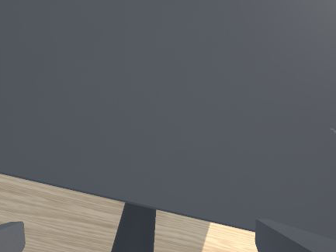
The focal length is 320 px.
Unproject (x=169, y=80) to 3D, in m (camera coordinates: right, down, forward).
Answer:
(0.001, -0.021, 0.144)

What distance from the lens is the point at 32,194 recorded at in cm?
90.0

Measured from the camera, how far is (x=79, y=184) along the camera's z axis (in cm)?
15.3

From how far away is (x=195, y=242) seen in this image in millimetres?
934

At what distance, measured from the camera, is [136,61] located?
0.467 ft

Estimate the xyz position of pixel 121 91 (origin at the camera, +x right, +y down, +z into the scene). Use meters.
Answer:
(-0.022, -0.016, 0.145)

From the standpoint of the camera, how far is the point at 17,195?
2.955 feet

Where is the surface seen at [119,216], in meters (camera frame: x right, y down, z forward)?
(-0.142, 0.263, 0.916)

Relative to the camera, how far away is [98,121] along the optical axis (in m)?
0.148

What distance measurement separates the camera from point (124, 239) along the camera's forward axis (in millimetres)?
648

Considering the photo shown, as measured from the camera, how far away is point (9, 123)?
147mm

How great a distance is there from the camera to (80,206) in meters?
0.909
